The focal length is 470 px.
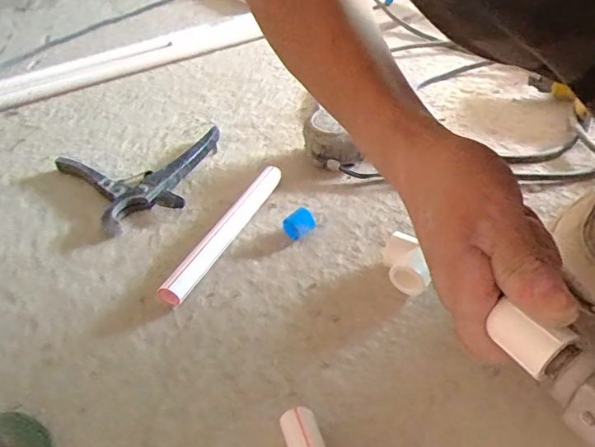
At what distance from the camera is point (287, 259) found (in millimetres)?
409

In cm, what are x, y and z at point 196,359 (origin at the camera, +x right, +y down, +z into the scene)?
(-7.2, 9.6, 33.6)

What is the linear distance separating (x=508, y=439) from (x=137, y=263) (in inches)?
12.10

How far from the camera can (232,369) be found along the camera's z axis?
1.067ft

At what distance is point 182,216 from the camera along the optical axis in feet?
1.51

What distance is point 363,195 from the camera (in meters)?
0.47

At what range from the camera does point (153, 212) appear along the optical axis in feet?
1.53

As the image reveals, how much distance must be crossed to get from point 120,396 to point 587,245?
0.34 meters

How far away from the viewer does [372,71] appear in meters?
0.30

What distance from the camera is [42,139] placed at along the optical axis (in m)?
0.59

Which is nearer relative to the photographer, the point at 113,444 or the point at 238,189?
the point at 113,444

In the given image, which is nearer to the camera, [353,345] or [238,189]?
[353,345]

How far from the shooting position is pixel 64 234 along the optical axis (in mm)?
453

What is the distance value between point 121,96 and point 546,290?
0.65 metres

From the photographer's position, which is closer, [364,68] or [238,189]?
[364,68]

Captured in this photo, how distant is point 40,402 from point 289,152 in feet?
1.14

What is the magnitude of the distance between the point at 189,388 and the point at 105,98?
0.53m

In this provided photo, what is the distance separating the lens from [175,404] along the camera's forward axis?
0.31 meters

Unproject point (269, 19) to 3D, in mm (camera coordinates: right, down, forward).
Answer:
(-20, -146, 338)

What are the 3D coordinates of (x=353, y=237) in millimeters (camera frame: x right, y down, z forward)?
(51, 13, 427)

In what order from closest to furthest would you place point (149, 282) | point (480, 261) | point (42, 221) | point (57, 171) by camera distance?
1. point (480, 261)
2. point (149, 282)
3. point (42, 221)
4. point (57, 171)

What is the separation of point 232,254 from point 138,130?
0.922 feet

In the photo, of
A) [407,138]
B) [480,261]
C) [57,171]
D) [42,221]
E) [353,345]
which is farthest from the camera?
[57,171]
